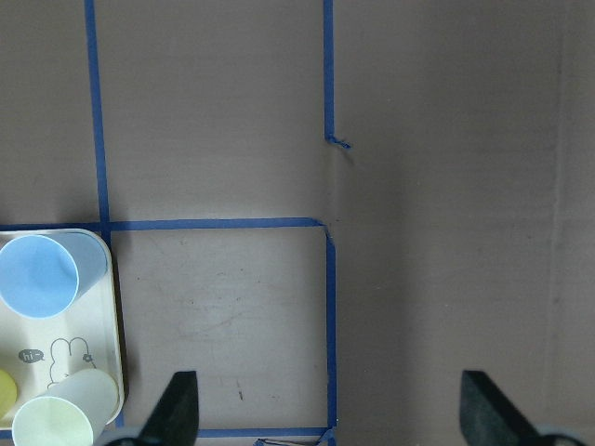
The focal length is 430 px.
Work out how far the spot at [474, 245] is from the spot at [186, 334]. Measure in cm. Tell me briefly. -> 32.8 centimetres
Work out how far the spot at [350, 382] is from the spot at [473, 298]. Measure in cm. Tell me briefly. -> 16.4 centimetres
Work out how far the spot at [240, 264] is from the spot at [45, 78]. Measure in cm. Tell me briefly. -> 27.8 centimetres
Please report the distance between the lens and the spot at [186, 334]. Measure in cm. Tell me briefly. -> Looks like 47.6 centimetres.
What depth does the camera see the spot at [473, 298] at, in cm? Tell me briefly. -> About 47.0 centimetres from the camera.
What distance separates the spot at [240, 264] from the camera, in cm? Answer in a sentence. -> I'd estimate 46.6 centimetres.
